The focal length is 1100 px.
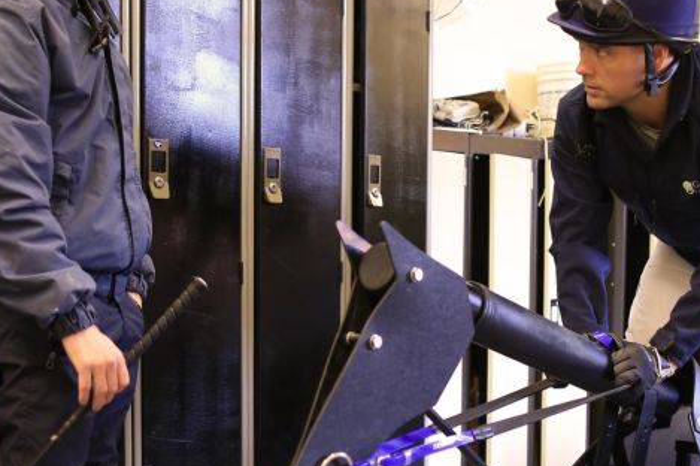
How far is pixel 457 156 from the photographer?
3.31 m

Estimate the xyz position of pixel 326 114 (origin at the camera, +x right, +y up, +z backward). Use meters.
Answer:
(-0.06, 0.30, -2.84)

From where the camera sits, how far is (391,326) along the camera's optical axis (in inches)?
63.8

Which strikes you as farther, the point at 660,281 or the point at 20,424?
the point at 660,281

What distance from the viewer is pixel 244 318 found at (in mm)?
2648

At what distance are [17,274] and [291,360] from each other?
1099mm

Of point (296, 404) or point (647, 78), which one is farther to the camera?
point (296, 404)

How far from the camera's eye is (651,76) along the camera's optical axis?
223cm

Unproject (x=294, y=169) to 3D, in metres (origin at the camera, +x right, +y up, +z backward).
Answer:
(-0.14, 0.16, -2.76)

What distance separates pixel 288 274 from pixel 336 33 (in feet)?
2.09

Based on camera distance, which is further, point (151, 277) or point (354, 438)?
point (151, 277)

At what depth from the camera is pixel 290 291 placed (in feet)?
9.00

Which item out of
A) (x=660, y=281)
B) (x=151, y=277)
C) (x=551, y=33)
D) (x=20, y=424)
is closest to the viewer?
(x=20, y=424)

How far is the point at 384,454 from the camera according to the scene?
1691 millimetres

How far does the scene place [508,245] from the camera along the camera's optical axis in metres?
3.49

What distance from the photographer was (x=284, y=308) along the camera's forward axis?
2.73 meters

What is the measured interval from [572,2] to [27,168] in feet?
3.60

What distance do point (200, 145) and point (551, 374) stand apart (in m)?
1.04

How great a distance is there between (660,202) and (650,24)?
0.46 m

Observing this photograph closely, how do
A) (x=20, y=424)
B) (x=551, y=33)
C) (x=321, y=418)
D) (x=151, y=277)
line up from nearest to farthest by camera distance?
1. (x=321, y=418)
2. (x=20, y=424)
3. (x=151, y=277)
4. (x=551, y=33)

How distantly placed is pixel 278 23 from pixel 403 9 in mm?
446

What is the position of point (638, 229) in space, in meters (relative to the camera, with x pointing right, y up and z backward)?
(1.04, 0.01, -3.95)

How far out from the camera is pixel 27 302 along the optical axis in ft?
5.77
